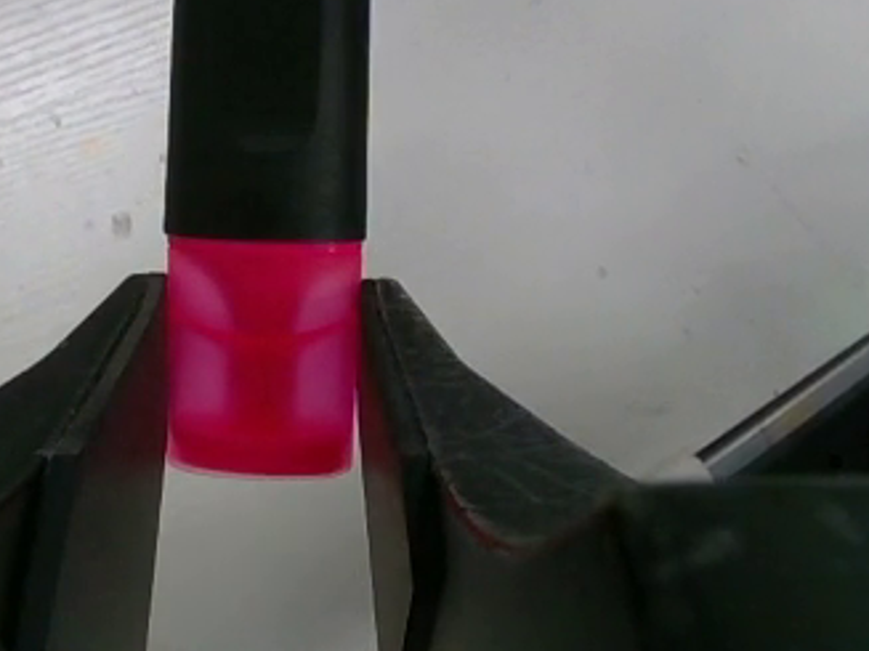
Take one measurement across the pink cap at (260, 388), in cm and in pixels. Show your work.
Physical size ~ 3.0 cm
Opposite edges: (258, 474), (265, 243)
Size in pixels = sqrt((265 - 258)**2 + (474 - 243)**2) = 231 px
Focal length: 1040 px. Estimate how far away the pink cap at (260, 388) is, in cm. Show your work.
Distance = focal length * physical size / size in pixels = 1040 * 3.0 / 231 = 13.5 cm
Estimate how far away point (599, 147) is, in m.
0.40
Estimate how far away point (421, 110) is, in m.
0.38
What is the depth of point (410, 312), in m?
0.13
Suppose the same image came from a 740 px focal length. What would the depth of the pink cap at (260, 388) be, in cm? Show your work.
Distance = focal length * physical size / size in pixels = 740 * 3.0 / 231 = 9.6 cm
